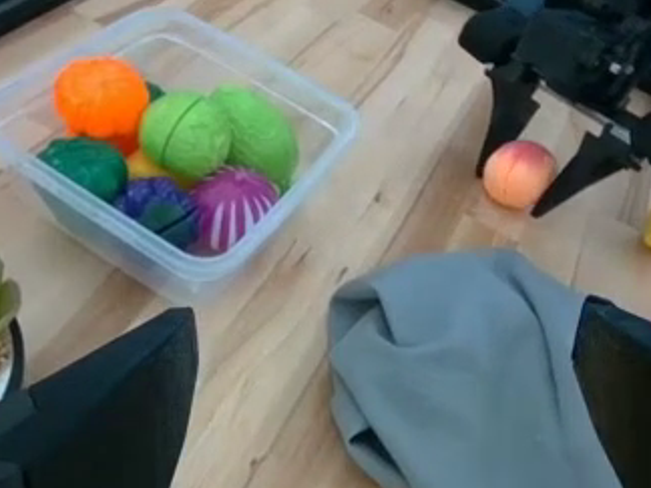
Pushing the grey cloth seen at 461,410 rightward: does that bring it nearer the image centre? no
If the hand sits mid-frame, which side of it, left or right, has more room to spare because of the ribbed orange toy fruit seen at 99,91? right
